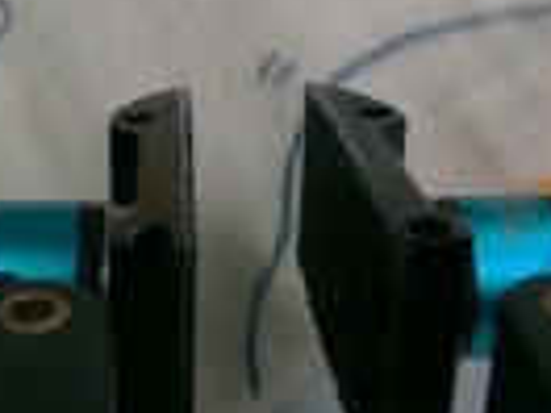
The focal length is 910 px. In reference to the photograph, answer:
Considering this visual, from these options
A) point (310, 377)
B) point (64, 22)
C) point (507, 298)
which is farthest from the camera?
point (64, 22)

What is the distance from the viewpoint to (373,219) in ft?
0.264

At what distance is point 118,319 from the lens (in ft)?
0.244

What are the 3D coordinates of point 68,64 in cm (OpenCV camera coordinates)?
(-3.2, -2.2, 13.5)

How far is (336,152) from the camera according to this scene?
0.091 meters

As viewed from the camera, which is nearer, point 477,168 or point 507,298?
point 507,298

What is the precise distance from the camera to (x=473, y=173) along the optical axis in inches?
5.10

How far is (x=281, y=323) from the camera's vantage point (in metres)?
0.120

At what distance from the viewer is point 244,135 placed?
0.429 feet

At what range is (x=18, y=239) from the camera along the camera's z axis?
3.12 inches

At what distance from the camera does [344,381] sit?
3.51 inches

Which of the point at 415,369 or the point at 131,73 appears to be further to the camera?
the point at 131,73

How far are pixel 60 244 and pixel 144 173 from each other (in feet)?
0.033

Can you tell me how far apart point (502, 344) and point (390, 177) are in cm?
1.8

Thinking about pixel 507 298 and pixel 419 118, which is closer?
pixel 507 298

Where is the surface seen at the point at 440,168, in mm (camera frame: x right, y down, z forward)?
(22, -5, 130)

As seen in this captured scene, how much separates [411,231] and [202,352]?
0.158 feet

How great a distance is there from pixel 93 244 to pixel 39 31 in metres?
0.069

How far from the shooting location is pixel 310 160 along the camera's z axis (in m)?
0.099

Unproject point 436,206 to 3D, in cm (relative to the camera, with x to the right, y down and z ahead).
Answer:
(1.4, 0.0, 8.5)

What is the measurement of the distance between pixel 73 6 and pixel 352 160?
7.1 cm

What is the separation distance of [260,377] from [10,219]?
0.154ft

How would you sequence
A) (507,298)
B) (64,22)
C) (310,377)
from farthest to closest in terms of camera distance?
1. (64,22)
2. (310,377)
3. (507,298)
